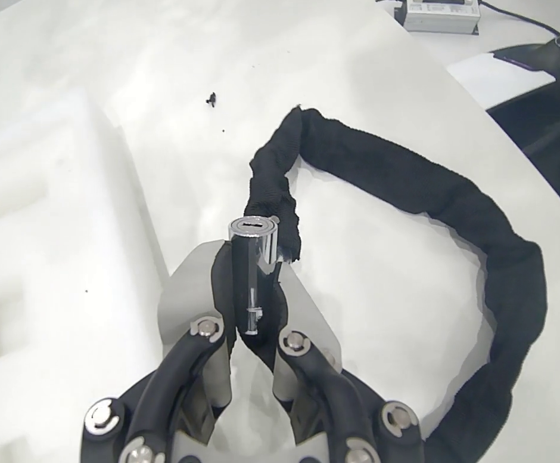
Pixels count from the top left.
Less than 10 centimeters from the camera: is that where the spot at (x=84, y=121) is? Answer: no
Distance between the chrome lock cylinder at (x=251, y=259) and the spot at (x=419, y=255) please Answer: The distance separating the chrome lock cylinder at (x=251, y=259) and the spot at (x=419, y=255) is roughly 12.7 centimeters.
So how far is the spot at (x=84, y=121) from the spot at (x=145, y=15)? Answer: The segment joining the spot at (x=84, y=121) and the spot at (x=145, y=15) has a length of 19.5 centimeters.
